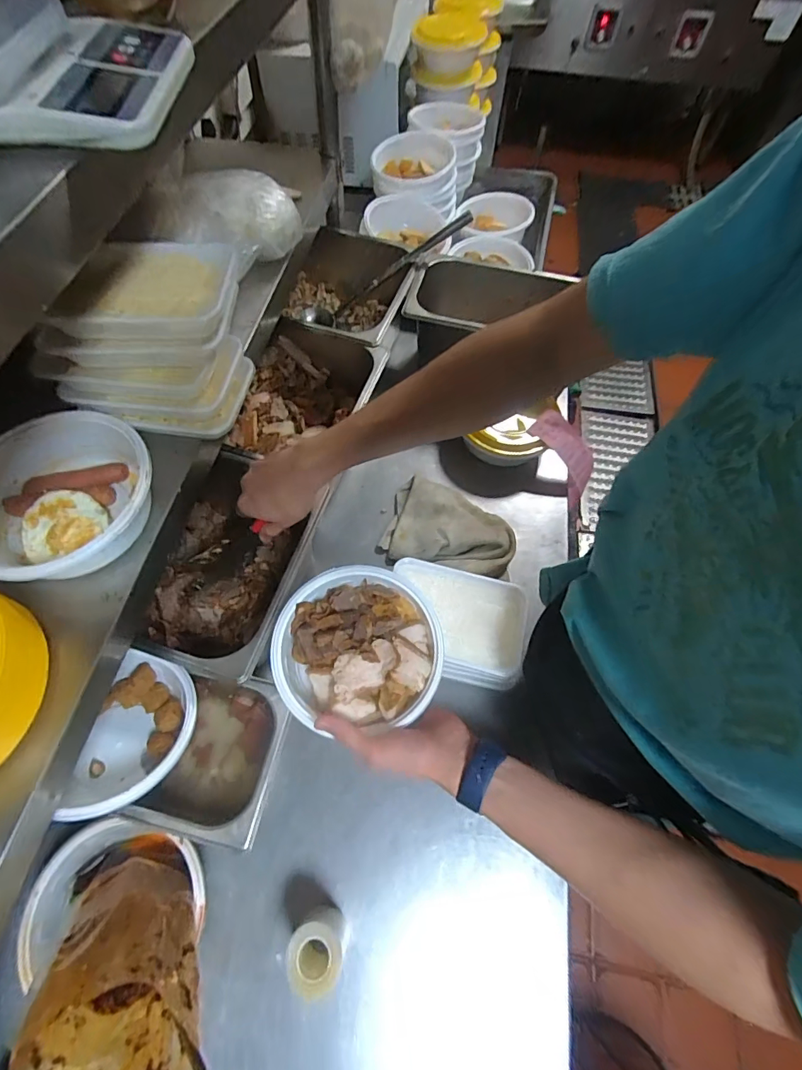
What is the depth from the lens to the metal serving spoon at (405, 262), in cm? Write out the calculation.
Opposite edges: (300, 322), (473, 218)
Physical span parallel to the image plane ≈ 36.6 cm
Span in the image = √((473 - 300)² + (322 - 218)²) = 202 px
Focal length ≈ 470 px
Distance = focal length × physical span / span in the image = 470 × 36.6 / 202 = 85.2 cm
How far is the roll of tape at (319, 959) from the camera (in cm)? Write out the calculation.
Opposite edges: (316, 911), (316, 999)
Physical span parallel to the image plane ≈ 8.6 cm
Span in the image = 999 - 911 = 88 px
Distance = focal length × physical span / span in the image = 470 × 8.6 / 88 = 45.9 cm
